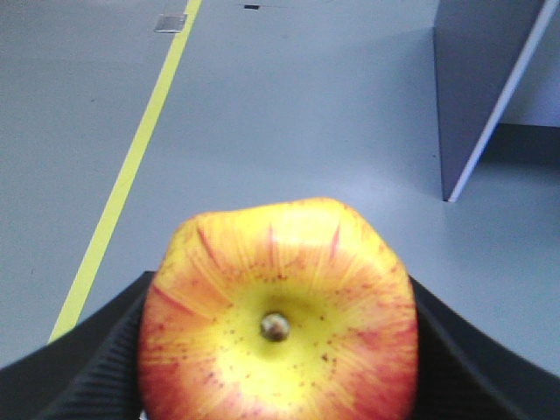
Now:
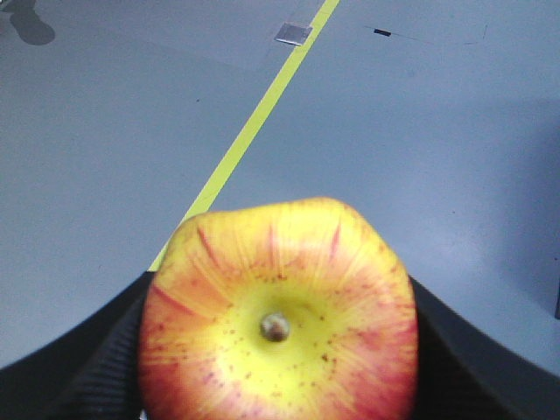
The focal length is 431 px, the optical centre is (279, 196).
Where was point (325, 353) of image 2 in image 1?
moved
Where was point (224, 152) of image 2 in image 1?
[130, 141]
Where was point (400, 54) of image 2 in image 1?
[271, 22]
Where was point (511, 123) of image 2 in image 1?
[376, 59]
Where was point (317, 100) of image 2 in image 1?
[207, 76]
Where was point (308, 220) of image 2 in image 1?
moved
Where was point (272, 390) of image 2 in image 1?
moved
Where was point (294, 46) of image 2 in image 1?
[174, 34]
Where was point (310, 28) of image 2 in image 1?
[185, 15]
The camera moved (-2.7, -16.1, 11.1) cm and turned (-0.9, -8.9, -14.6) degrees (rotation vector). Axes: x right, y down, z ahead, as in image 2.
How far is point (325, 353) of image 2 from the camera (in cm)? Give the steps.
In image 1: it moved, so can't triangulate
Estimated depth ≈ 8.8 cm
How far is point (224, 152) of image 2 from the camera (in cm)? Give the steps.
In image 1: (130, 141)
Lens distortion: small
With the camera's turn undone = (130, 141) rotated by (0.9, 8.9, 14.6) degrees = (219, 110)
Disparity in y = 110 − 152 = -42 px
Pixels from centre = 110 − 196 = -86 px
Depth = (focal length × move down − pixels from centre × move ahead) ÷ disparity = (431 × (-16.1) − (-86) × 11.1) ÷ (-42) = (-6939.1 − (-954.6)) ÷ (-42) = -5984.5 ÷ (-42) = 142.5 cm
